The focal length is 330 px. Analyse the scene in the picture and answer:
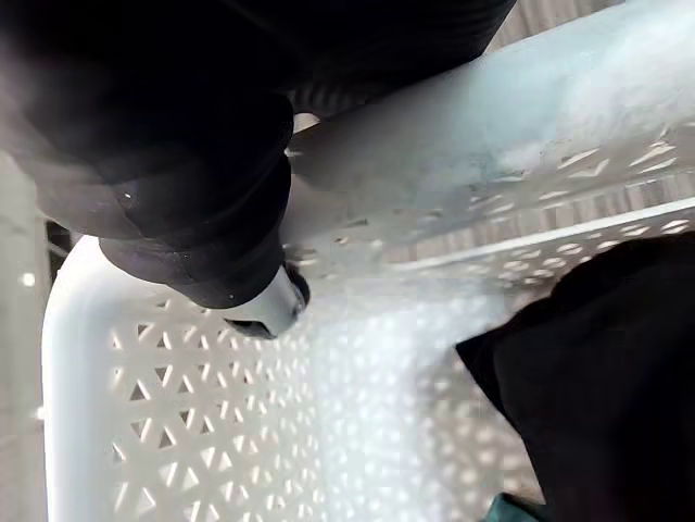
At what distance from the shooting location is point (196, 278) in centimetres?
6.6

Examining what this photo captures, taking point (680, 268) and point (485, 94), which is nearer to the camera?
point (485, 94)

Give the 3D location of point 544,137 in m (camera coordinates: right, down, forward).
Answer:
(0.045, -0.030, 0.071)

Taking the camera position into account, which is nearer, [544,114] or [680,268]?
[544,114]

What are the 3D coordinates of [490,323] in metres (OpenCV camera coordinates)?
(0.110, 0.036, 0.237)

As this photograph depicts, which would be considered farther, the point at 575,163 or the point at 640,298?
the point at 640,298

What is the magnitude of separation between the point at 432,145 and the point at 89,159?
64 mm

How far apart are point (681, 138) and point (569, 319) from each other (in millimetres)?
91

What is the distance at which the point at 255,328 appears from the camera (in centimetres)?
10.1

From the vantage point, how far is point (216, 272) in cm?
6.6

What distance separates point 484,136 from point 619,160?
0.038 metres

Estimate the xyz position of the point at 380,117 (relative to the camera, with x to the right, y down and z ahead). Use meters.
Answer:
(0.010, -0.036, 0.077)

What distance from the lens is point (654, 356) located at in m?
0.109

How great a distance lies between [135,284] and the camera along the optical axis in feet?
0.321

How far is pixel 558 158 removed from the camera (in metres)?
0.073

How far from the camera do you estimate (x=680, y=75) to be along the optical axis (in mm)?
63

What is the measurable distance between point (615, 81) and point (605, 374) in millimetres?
104

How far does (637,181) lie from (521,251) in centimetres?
5.0

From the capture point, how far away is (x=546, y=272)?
0.627 feet

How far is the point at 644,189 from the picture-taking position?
116 millimetres

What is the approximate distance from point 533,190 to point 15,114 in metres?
0.103
